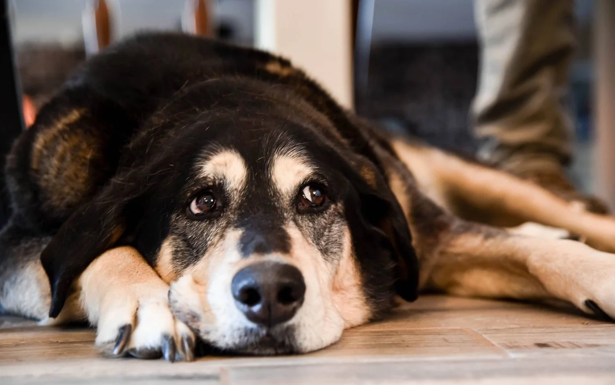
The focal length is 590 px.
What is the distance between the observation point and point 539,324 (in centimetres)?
151

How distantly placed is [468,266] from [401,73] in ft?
30.7

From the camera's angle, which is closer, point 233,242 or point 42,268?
point 233,242

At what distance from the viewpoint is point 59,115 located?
1.81m

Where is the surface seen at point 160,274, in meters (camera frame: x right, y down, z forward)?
(-0.37, 0.21, 1.49)

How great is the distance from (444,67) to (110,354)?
10.6m

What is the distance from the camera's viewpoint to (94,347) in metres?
1.28

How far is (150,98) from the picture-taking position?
182 cm

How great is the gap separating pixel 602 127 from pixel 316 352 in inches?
230

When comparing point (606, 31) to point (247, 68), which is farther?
point (606, 31)

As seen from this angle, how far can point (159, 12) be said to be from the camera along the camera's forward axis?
915 centimetres

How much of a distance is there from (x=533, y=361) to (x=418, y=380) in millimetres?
263

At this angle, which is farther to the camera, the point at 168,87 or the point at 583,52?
the point at 583,52

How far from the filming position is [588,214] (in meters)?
2.47

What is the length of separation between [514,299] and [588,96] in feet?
30.9

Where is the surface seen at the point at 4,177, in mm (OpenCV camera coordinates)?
(-999, -51, 1938)

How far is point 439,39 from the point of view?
1110 cm

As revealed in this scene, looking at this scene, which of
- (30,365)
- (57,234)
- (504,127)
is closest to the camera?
(30,365)

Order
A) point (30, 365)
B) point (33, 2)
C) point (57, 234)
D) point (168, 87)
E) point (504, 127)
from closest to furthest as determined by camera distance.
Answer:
point (30, 365) → point (57, 234) → point (168, 87) → point (504, 127) → point (33, 2)

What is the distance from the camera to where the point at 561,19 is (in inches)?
133

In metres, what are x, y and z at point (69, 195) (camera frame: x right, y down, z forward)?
(-0.70, 0.01, 1.71)

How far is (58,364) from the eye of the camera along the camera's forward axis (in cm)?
117

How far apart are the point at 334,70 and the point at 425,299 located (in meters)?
1.82
